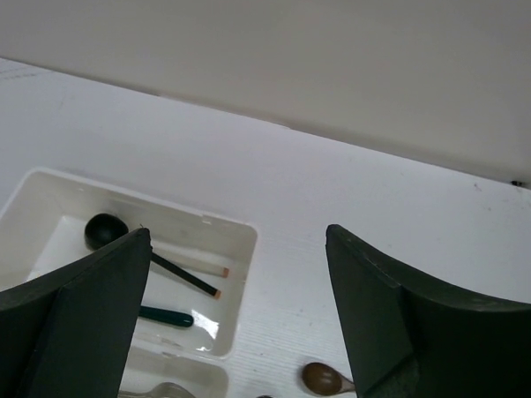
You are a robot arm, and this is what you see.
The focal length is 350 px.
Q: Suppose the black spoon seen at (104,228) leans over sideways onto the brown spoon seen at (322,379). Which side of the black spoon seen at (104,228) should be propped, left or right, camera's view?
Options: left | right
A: right
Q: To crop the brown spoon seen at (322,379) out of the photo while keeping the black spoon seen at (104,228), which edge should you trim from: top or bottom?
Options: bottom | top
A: bottom
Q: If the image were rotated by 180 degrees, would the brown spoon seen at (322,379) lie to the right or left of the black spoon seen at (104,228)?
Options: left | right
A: left
